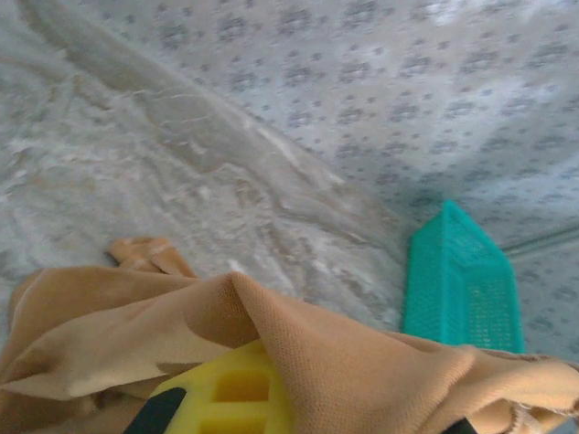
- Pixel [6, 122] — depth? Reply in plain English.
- The distance from the camera to pixel [6, 122] is 368 mm.
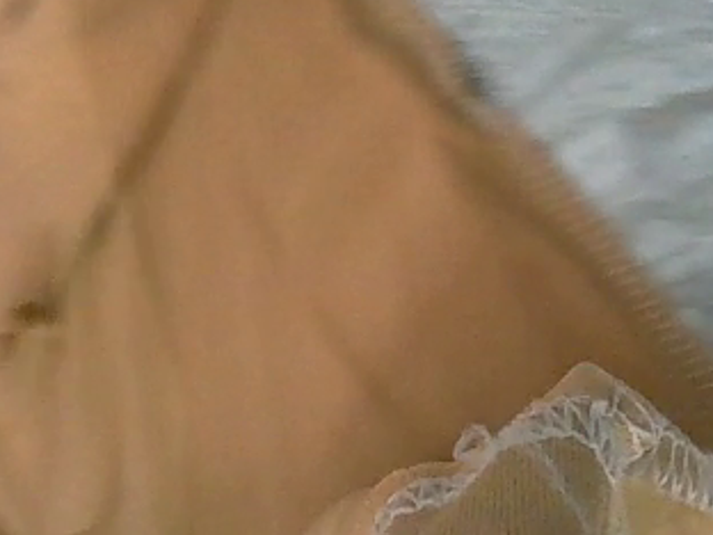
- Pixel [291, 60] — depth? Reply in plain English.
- The distance from the camera to pixel [291, 60] is 232 mm.
